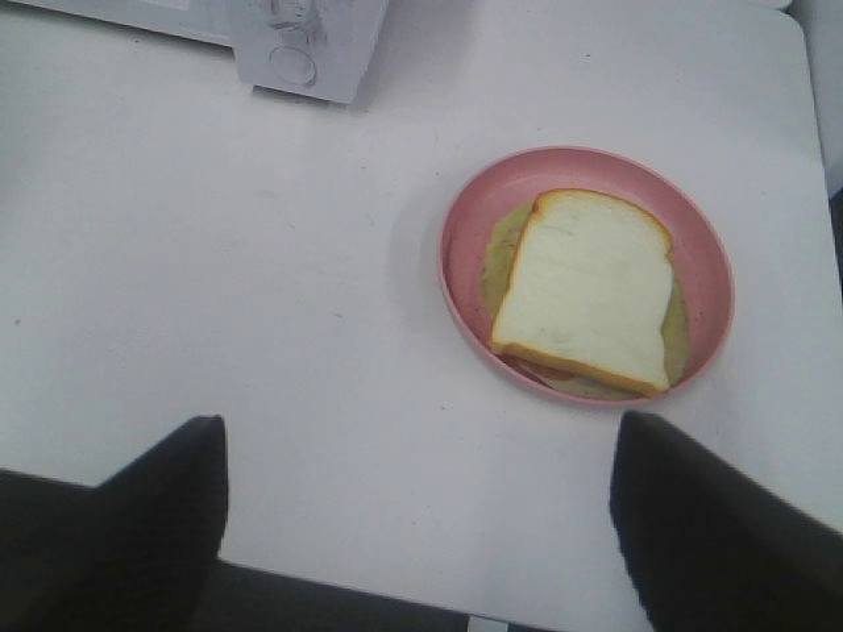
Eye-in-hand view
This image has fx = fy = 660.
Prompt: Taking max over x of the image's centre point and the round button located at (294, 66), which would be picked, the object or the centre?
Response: the centre

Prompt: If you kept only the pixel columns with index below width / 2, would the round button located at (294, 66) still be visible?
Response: yes

